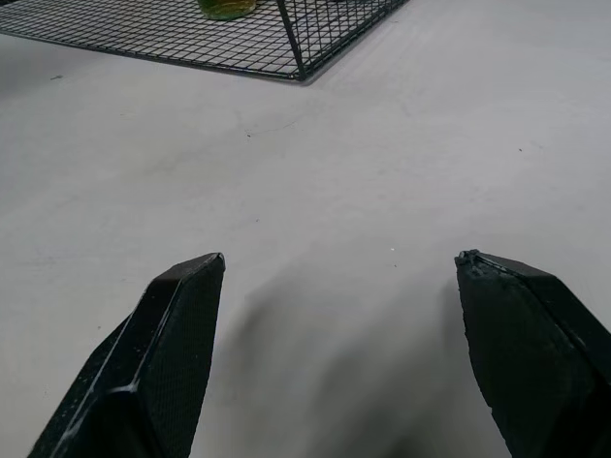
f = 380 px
Q: Tell me how far into the scene the point at [96, 61] sits, measured from the camera. Report lengths in metres.
A: 0.296
Q: How far off is the point at [449, 365] from whoever took this picture? Report lengths in metres.
A: 0.100
Q: Check whether the distance from the camera to the point at [535, 150] exceeds 0.3 meters.
A: no
